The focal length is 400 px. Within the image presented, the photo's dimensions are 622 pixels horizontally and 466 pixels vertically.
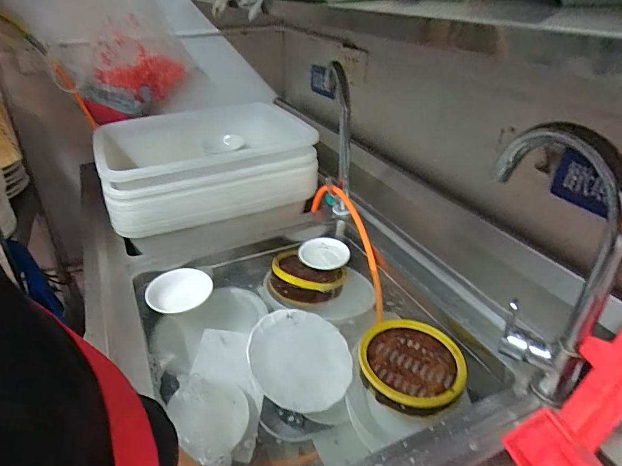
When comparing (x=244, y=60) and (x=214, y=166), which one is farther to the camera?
(x=244, y=60)

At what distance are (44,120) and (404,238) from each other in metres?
1.099

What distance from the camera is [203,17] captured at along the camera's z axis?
1.192 meters

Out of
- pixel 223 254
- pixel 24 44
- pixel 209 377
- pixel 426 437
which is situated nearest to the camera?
pixel 426 437

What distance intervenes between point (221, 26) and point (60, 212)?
84.1cm

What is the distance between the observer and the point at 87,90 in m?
1.129

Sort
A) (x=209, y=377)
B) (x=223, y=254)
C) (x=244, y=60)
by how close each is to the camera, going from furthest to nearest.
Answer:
(x=244, y=60) > (x=223, y=254) > (x=209, y=377)

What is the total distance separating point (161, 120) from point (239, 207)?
1.265 ft

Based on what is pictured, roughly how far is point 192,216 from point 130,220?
0.459ft

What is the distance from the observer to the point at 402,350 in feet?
2.342

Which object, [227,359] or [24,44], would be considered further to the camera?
[24,44]

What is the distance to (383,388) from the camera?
638 millimetres

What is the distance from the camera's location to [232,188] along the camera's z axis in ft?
3.086

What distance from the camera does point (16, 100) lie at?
3.698 ft

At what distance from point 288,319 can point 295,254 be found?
0.218 meters

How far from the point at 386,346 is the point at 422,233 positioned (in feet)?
1.262

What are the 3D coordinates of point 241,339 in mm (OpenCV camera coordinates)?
(-129, 195, 723)

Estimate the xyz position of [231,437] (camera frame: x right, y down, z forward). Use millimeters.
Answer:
(-112, 288, 555)

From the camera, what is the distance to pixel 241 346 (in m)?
0.707

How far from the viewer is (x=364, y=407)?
686mm

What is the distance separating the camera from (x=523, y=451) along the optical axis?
1.636ft

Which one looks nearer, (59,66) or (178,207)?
(178,207)

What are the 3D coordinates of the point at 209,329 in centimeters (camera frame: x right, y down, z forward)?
(-19.1, 18.1, 73.9)
